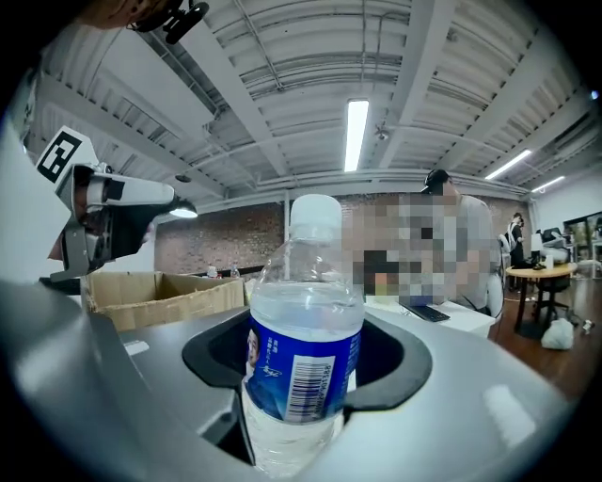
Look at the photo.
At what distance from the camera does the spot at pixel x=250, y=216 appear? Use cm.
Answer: 327.9 centimeters.
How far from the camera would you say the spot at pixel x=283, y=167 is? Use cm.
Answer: 249.8 centimeters.
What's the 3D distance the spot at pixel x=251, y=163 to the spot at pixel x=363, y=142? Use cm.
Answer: 212.7 centimeters.
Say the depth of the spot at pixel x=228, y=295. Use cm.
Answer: 26.4 centimeters.
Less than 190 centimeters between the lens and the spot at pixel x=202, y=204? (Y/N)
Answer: N.
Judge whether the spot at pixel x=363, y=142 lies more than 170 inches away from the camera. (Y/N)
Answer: N.
